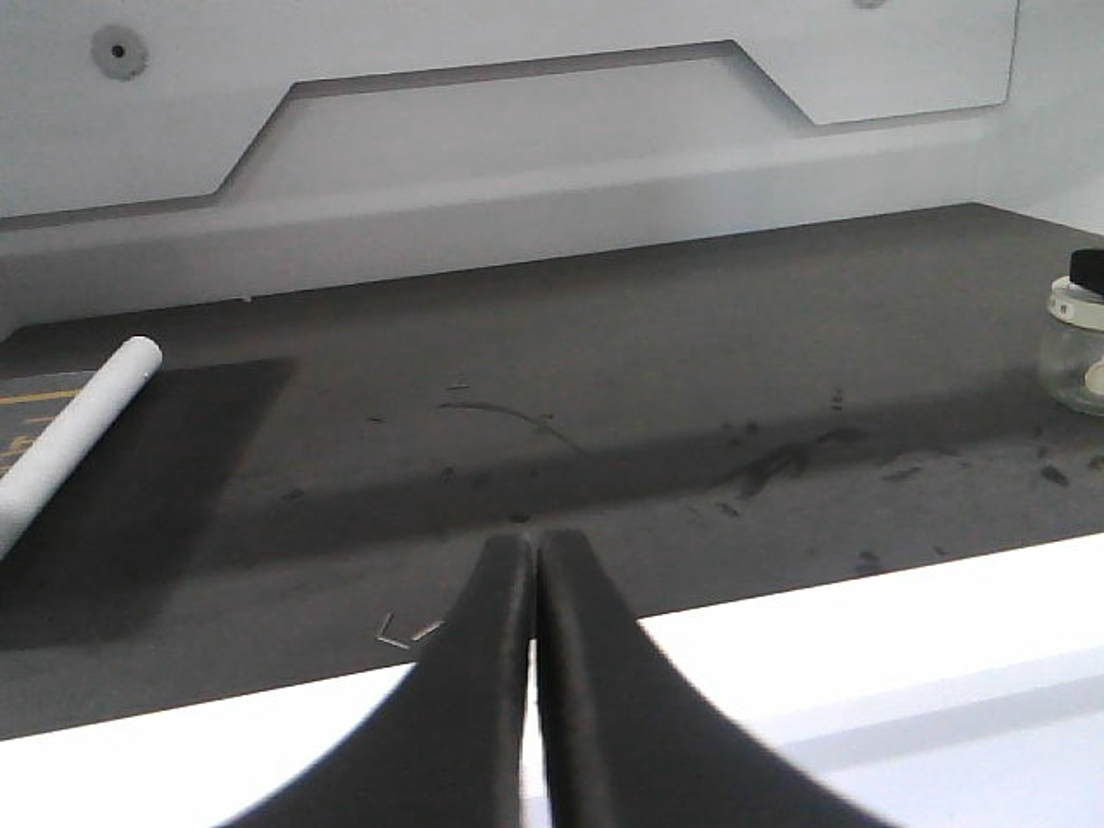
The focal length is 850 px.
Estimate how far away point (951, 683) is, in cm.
35.4
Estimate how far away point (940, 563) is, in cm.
43.8
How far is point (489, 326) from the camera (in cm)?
84.5
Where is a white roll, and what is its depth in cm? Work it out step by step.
Position in the image: (40, 473)
Opposite edges: (48, 426), (84, 455)
Size in the image = √((84 - 48)² + (455 - 426)²) = 46 px
Real size ≈ 3.1 cm
Distance = focal length · real size / size in the image = 850 · 3.1 / 46 = 57.3 cm
